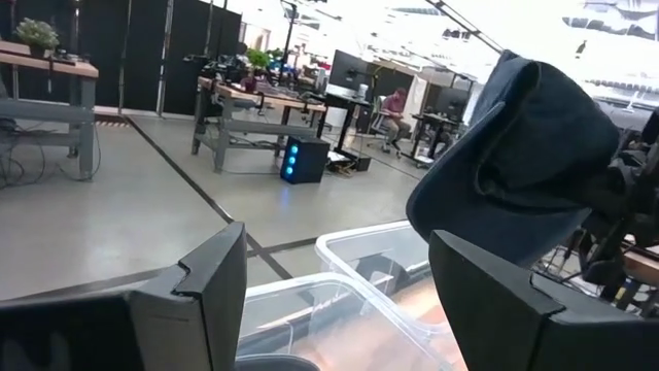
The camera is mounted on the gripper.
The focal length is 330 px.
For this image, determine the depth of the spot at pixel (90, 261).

1704 mm

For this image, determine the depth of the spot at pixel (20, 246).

1676 mm

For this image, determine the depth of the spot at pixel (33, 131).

2364 mm

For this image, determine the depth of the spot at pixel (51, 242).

1759 mm

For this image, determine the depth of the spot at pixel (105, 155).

3007 mm

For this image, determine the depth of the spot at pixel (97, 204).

2227 mm

